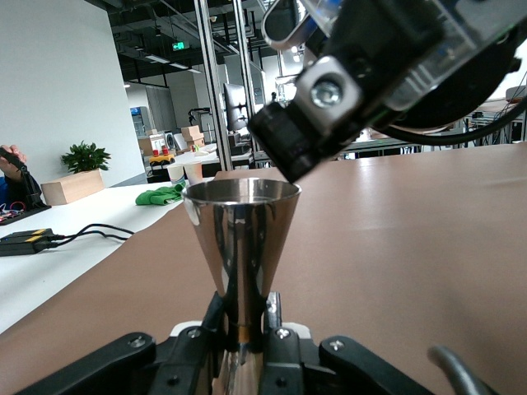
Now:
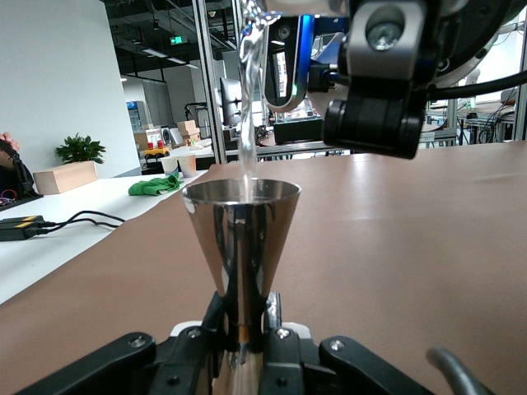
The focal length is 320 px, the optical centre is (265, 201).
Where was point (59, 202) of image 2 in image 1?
[67, 213]
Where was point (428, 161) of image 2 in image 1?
[436, 165]
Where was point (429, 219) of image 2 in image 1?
[441, 227]
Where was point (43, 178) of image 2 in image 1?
[50, 189]
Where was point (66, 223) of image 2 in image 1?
[75, 236]
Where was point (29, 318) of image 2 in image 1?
[43, 338]
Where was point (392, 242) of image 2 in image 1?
[405, 253]
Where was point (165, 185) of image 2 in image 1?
[172, 194]
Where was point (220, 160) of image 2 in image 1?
[226, 167]
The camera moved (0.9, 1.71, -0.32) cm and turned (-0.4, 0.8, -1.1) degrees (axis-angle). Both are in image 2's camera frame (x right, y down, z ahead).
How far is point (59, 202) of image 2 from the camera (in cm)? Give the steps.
Match in image 1: (67, 213)
Lens distortion: small
Corrected for the turn = (67, 213) rotated by (0.4, -0.8, 1.1) degrees = (61, 207)
Shift in y = 207 − 202 = 5 px, too small to triangulate
Depth by eye ≈ 106.9 cm
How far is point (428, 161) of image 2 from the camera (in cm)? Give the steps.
Match in image 1: (436, 165)
Lens distortion: small
Corrected for the turn = (436, 165) rotated by (0.4, -0.8, 1.1) degrees = (431, 166)
Shift in y = 166 − 161 = 5 px, too small to triangulate
Depth by eye ≈ 101.1 cm
